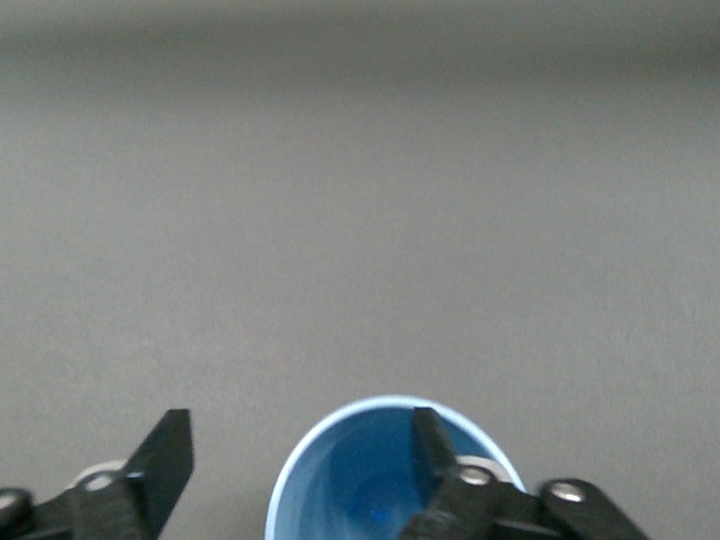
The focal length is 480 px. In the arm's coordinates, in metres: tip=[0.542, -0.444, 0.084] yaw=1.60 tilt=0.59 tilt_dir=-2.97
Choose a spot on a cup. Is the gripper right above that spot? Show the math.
Cup: at (352, 501)
Going straight down, the gripper lands at: (306, 450)
Gap right in the image ~ 0.011 m
Gap up in the image ~ -0.015 m
Image right, in the arm's axes = (cos(yaw), sin(yaw)) = (cos(1.60), sin(1.60)) = (-0.029, 1.000)
Image up, in the arm's axes = (-sin(yaw), cos(yaw)) = (-1.000, -0.029)
Move = gap right * image right + gap up * image up = 0.011 * (-0.029, 1.000) + (-0.015) * (-1.000, -0.029) = (0.015, 0.011) m
Target = tip + move = (0.542, -0.444) + (0.015, 0.011) = (0.557, -0.433) m
Distance to move = sqrt(0.015**2 + 0.011**2) = 0.019 m
Lined up (within 0.02 m)? 0.019 < 0.02, so yes
